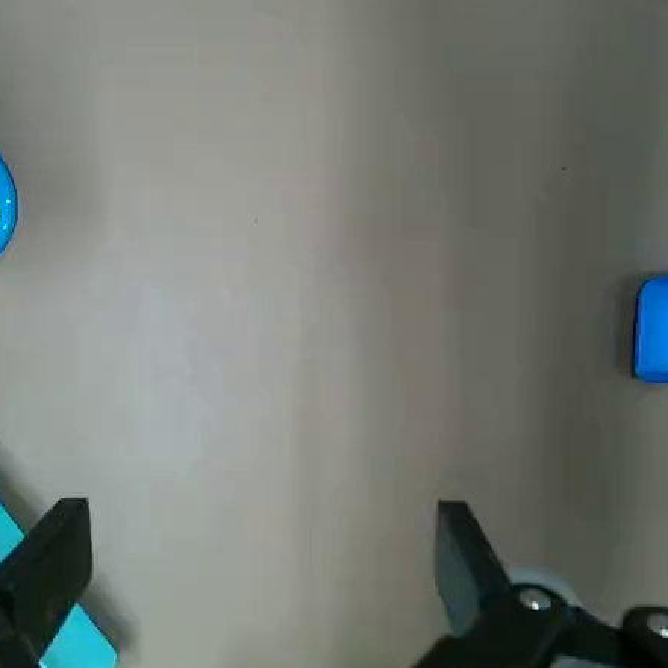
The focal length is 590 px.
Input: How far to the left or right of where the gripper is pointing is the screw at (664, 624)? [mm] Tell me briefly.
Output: Close to 65 mm right.
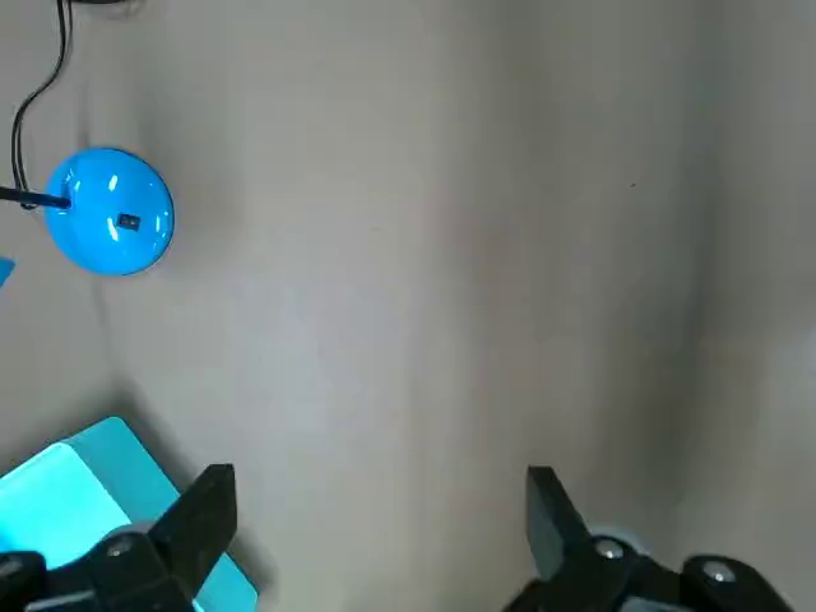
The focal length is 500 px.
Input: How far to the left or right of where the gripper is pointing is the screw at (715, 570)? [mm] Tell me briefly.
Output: Close to 65 mm right.
